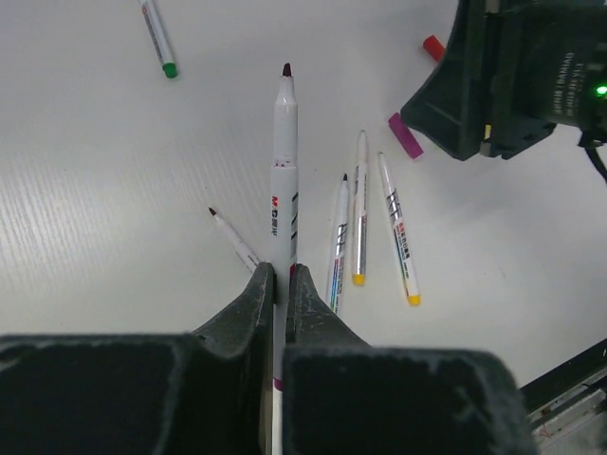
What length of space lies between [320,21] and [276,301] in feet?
0.997

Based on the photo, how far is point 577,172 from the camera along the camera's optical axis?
0.371 meters

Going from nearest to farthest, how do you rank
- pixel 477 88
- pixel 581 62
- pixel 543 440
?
pixel 581 62 < pixel 477 88 < pixel 543 440

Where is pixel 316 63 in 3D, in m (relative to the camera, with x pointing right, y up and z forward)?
(0.012, 0.144, 0.319)

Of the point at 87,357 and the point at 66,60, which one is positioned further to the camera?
the point at 66,60

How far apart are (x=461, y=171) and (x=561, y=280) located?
5.61 inches

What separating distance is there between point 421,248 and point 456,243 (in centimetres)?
3.5

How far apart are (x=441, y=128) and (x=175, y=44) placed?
8.43 inches

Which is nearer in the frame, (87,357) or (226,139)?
(87,357)

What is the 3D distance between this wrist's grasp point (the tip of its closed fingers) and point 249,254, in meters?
0.134

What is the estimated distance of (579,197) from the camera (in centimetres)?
36.7

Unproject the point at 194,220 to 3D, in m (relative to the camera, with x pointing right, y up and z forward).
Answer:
(-0.079, 0.007, 0.274)

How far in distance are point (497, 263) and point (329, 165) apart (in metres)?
0.176

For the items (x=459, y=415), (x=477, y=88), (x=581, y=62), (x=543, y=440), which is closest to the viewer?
(x=459, y=415)

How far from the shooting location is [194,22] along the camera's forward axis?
0.979 ft

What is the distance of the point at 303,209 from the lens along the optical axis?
0.296 m

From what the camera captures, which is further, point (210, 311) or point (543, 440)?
point (543, 440)

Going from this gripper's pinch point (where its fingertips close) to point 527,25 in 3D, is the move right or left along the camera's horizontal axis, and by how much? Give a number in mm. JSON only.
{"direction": "right", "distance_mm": 109}

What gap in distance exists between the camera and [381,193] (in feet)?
1.030

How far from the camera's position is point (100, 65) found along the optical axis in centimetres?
27.5

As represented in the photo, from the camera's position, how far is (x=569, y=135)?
14.80 inches

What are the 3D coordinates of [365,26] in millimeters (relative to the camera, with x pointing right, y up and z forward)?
(58, 186, 337)

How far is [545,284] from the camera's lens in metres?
0.342

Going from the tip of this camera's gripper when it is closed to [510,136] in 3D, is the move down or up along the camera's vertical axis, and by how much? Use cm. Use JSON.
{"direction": "up", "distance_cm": 7.2}

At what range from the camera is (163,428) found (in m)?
0.032

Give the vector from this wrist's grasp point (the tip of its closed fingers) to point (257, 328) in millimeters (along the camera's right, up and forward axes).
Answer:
(-11, -4, -65)

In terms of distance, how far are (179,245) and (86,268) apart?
63mm
